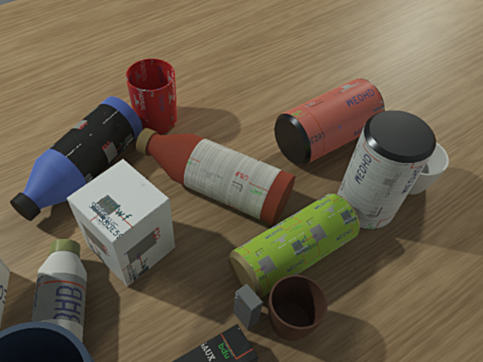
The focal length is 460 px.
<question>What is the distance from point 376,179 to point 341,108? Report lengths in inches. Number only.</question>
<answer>4.8</answer>
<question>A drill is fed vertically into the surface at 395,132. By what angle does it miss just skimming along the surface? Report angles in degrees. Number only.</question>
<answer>90</answer>
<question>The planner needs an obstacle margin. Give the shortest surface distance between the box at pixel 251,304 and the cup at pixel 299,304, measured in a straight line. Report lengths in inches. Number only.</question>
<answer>0.2</answer>
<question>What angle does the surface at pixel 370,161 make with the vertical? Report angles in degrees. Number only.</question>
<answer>0</answer>
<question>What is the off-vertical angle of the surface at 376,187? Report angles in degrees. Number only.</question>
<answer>0</answer>
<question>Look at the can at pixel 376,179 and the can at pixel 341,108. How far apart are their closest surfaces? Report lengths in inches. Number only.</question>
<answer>1.5</answer>
